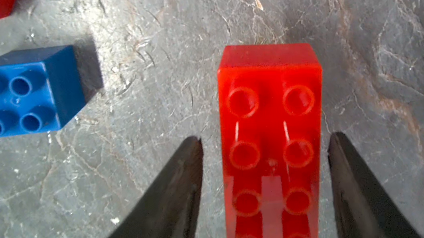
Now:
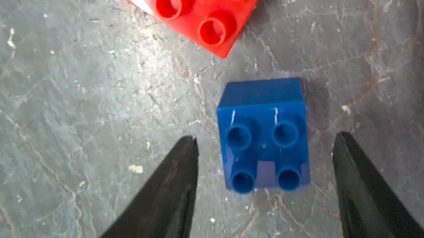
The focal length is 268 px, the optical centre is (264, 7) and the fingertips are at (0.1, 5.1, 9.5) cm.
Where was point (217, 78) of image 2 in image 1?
[0, 47]
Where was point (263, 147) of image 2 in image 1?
[6, 98]
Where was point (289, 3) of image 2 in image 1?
out of view
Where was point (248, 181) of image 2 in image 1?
out of view
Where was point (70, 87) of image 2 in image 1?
out of view
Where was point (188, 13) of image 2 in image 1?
out of view
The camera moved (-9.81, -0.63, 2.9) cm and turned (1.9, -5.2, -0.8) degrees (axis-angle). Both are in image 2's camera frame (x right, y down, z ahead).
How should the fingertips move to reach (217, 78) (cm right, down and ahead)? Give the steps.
Match in image 1: (0, 47)
Lens distortion: small
Corrected for the turn = (0, 47) rotated by (-1.9, 5.2, 0.8) degrees = (42, 49)
Shift in x = 42 - 217 = -175 px
Pixels from centre = 42 - 264 = -222 px
Depth = (focal length * move right - pixels from centre * move ahead) / shift = (268 * (-9.81) - (-222) * 2.9) / (-175) = (-2629.08 - (-643.8)) / (-175) = -1985.28 / (-175) = 11.3 cm
Right of the camera ~ -2.0 cm
Down from the camera ~ 2.8 cm
From the fingertips = (right, down, depth) - fingertips = (-2.0, 2.8, 11.3) - (0.1, 5.1, 9.5) = (-2.1, -2.3, 1.8) cm
Would the fingertips close on that exact spot? no
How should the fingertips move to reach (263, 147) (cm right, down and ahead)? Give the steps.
Match in image 1: (6, 98)
Lens distortion: small
Corrected for the turn = (6, 98) rotated by (-1.9, 5.2, 0.8) degrees = (46, 97)
Shift in x = 46 - 263 = -217 px
Pixels from centre = 46 - 264 = -218 px
Depth = (focal length * move right - pixels from centre * move ahead) / shift = (268 * (-9.81) - (-218) * 2.9) / (-217) = (-2629.08 - (-632.2)) / (-217) = -1996.88 / (-217) = 9.2 cm
Right of the camera ~ 0.0 cm
Down from the camera ~ 4.5 cm
From the fingertips = (right, down, depth) - fingertips = (0.0, 4.5, 9.2) - (0.1, 5.1, 9.5) = (-0.1, -0.6, -0.3) cm
Would the fingertips close on that exact spot? yes
